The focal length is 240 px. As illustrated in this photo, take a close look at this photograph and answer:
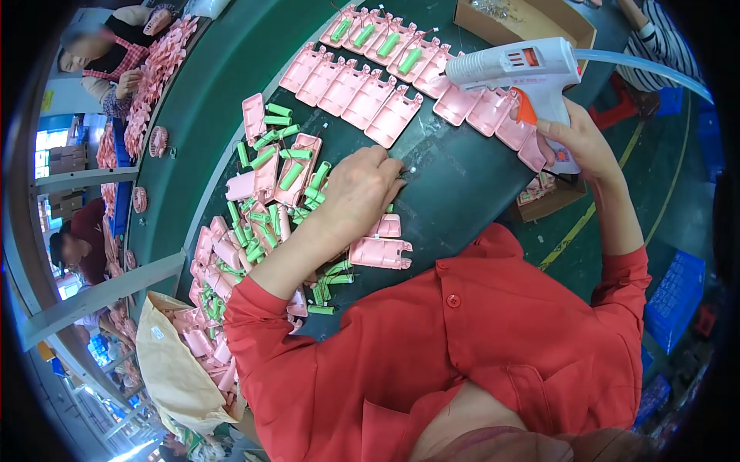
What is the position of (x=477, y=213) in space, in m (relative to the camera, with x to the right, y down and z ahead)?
(0.156, -0.023, 0.322)

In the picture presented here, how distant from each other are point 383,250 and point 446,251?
9.6 centimetres

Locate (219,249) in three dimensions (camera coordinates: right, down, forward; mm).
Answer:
(-285, 38, 385)

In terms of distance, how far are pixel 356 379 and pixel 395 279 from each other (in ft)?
0.681

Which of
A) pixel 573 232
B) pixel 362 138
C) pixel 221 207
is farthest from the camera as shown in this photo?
pixel 573 232

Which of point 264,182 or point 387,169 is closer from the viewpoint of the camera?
point 387,169

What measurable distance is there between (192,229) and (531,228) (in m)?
1.341

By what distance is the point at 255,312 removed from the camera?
0.852 feet

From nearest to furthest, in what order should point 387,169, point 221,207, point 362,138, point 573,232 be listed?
point 387,169, point 362,138, point 221,207, point 573,232

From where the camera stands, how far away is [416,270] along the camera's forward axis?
0.360 metres

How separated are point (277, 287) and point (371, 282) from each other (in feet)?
0.514

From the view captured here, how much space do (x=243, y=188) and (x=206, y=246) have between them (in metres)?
0.185

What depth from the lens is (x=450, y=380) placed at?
6.59 inches

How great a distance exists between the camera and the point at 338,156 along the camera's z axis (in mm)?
347

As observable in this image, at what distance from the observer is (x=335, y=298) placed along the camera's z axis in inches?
15.81

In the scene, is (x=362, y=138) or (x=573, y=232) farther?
(x=573, y=232)

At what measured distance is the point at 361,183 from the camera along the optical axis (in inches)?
10.00

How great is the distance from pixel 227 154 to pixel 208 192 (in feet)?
0.320

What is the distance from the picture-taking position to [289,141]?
1.165ft

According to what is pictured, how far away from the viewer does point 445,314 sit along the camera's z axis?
0.231 meters

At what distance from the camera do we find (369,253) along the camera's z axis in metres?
0.366

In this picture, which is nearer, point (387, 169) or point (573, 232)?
point (387, 169)

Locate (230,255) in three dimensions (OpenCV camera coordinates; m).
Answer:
(-0.247, 0.046, 0.368)
